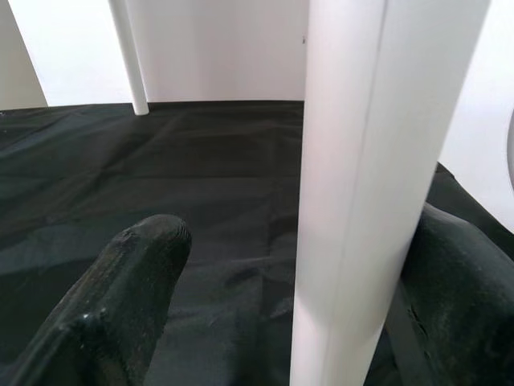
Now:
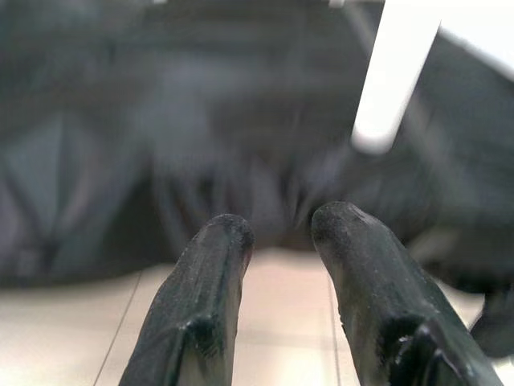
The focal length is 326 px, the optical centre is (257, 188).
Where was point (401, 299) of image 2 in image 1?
on the gripper
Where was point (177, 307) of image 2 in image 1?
on the gripper
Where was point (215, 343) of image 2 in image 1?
on the gripper
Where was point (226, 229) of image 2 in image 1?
on the gripper
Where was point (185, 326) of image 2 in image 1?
on the gripper
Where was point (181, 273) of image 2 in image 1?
on the gripper
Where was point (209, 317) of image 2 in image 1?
on the gripper
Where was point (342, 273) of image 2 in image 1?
on the gripper
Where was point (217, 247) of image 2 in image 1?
on the gripper
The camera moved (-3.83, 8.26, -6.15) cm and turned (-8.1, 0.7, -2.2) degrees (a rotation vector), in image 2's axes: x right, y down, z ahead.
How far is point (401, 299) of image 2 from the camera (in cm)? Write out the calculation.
In image 1: it moves with the camera, so can't triangulate
Estimated depth ≈ 5.8 cm
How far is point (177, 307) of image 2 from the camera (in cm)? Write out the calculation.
In image 1: it moves with the camera, so can't triangulate
Estimated depth ≈ 6.1 cm
